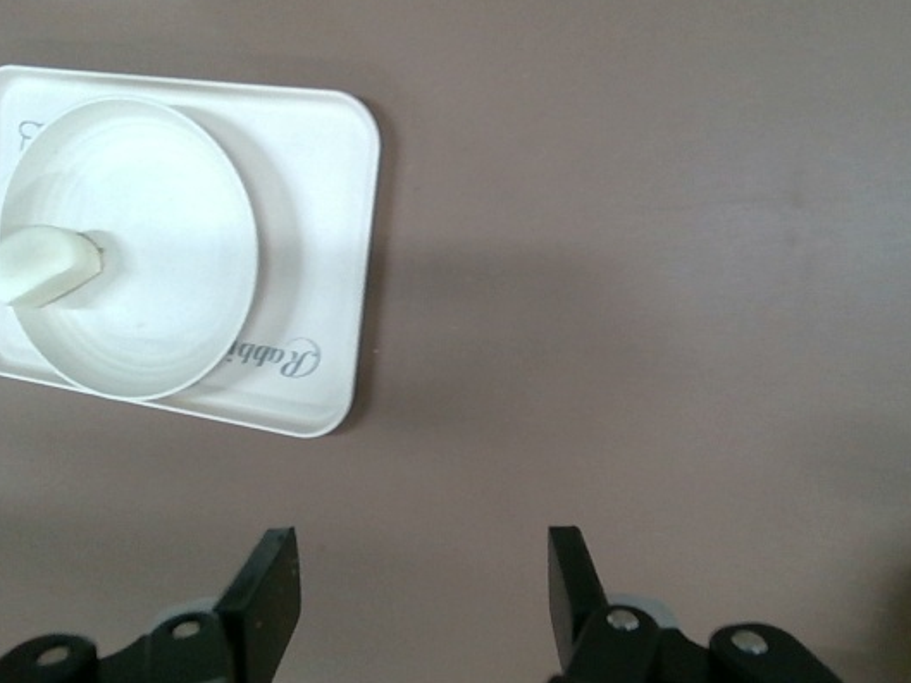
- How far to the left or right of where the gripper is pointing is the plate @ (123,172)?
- 22.0 cm to the left
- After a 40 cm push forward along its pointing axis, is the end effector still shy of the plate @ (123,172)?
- no
